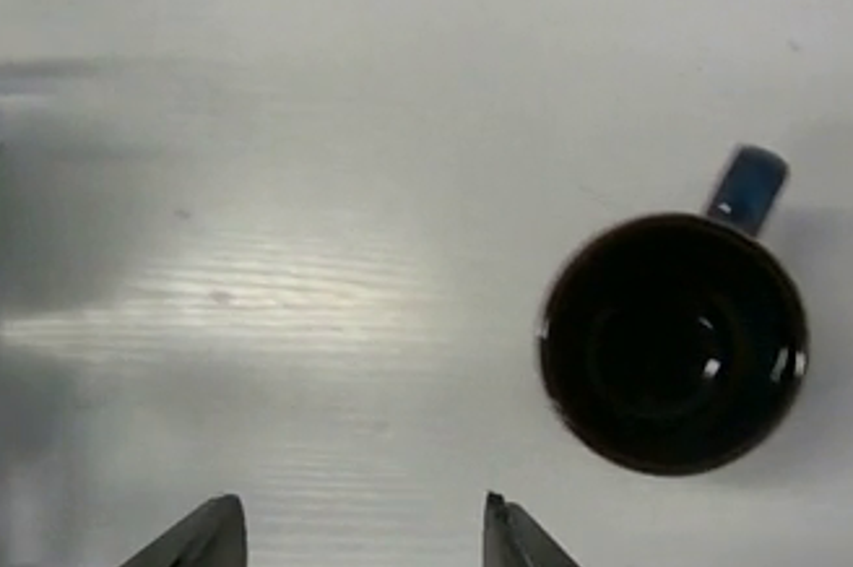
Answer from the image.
Poking the navy mug so it moves away from the image's vertical centre line: left or right side? left
Would pulling the navy mug to the right bring it closer to the centre of the photo? no
